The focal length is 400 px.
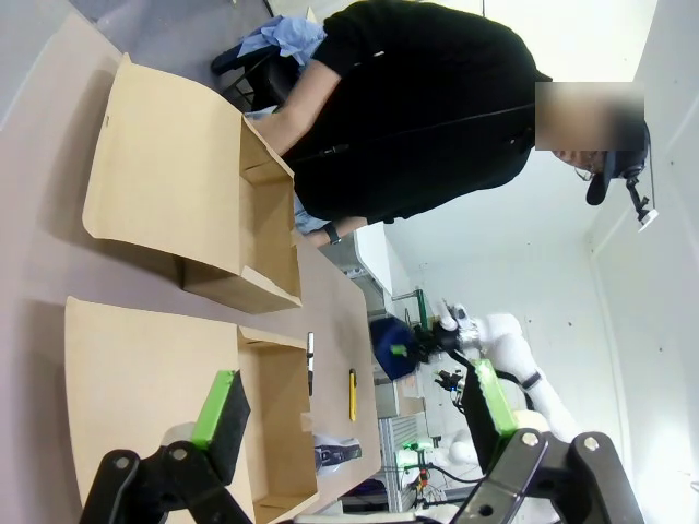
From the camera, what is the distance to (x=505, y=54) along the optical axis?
649mm

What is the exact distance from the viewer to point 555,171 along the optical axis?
116.60 inches

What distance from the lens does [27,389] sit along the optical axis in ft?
0.75

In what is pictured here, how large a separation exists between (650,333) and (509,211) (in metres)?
1.68

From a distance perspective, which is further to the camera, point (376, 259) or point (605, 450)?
point (376, 259)

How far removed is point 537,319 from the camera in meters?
3.45

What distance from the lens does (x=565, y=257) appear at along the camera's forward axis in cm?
364.8

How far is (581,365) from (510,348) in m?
2.82

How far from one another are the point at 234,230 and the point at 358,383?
739 mm

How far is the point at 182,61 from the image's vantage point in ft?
5.79

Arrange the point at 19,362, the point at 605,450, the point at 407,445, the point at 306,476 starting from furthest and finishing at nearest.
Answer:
the point at 407,445
the point at 306,476
the point at 19,362
the point at 605,450

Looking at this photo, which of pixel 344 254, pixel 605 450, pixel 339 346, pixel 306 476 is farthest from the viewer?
pixel 344 254

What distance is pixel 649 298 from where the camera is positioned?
2544 millimetres

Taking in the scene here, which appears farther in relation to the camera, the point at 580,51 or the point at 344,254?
the point at 580,51

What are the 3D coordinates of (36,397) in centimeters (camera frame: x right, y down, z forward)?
(-25.3, 10.5, 23.5)

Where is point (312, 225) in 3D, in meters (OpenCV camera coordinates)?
(-0.092, -0.106, 0.985)

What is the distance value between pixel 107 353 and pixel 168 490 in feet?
0.78

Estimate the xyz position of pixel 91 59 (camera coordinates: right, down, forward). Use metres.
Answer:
(-0.294, -0.237, 0.337)

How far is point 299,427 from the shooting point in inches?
21.80

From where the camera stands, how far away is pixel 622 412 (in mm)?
2739

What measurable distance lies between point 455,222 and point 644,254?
69.18 inches

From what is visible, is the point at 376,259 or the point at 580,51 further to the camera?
the point at 580,51

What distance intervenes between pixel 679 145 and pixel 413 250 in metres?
2.67
